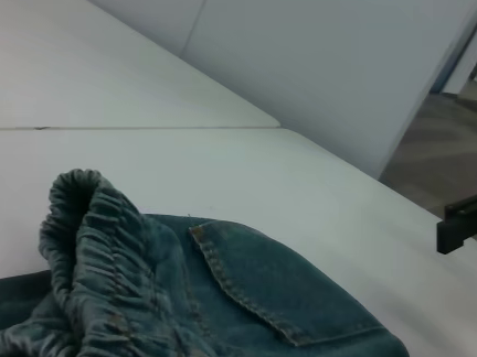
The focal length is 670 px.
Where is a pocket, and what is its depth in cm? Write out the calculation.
Pixel: (269, 280)
Opposite edges: (198, 226), (345, 337)
Apparent span = √((345 − 198)² + (337 − 226)²) = 184 px
True span ≈ 11.8 cm
Distance = focal length × true span ÷ apparent span = 670 × 11.8 ÷ 184 = 43.0 cm
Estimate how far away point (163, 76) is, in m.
0.960
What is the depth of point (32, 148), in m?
0.557
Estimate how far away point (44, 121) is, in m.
0.622
